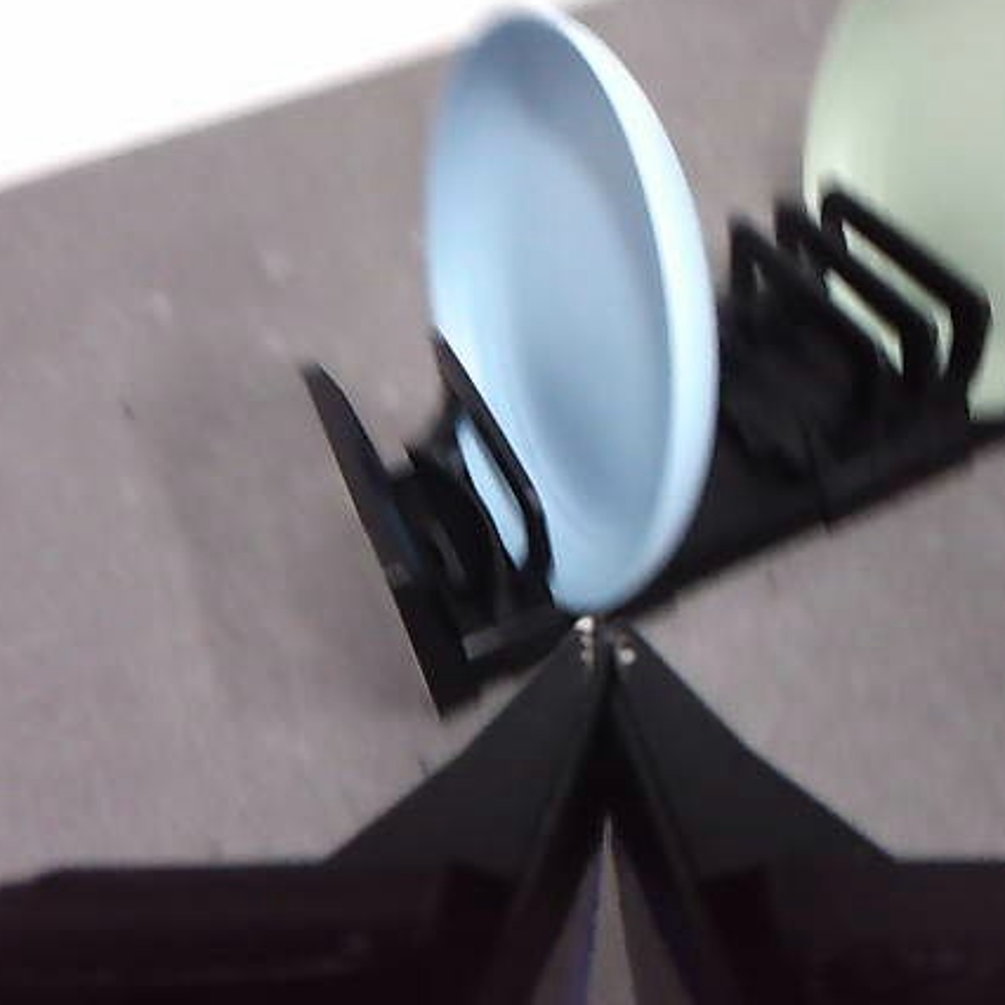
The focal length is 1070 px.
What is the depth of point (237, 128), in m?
0.725
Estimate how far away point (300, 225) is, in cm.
63.3
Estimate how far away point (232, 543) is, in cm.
46.0
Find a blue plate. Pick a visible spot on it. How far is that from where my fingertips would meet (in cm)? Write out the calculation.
Where the fingertips would meet: at (604, 656), depth ≈ 13.3 cm
Blue plate: at (569, 305), depth ≈ 40.0 cm
Forward = object depth - fingertip depth = 40.0 - 13.3 = 26.7 cm
Right of the fingertips ≈ -1.3 cm
Down from the fingertips ≈ -7.7 cm
Straight-line distance = √(forward² + right² + down²) = √(26.7² + (-1.3)² + (-7.7)²) = 27.8 cm
